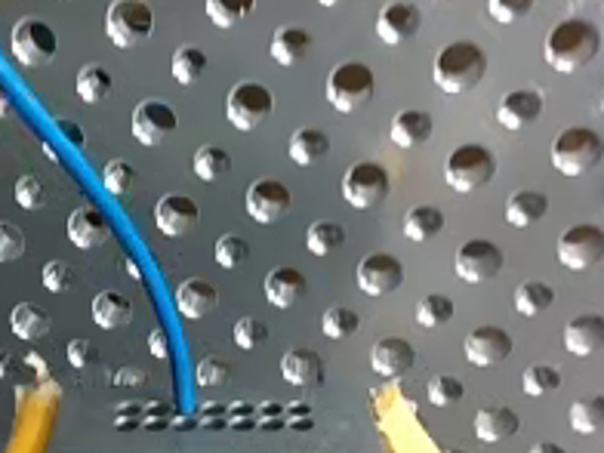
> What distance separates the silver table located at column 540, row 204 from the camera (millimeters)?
195 mm.
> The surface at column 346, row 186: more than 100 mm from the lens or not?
Yes.
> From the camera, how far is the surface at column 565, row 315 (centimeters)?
20.2 cm.
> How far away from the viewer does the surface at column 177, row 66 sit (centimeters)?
18.6 cm.
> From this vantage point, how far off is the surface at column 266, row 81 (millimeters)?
186 mm.
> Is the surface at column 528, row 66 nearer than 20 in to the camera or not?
Yes.
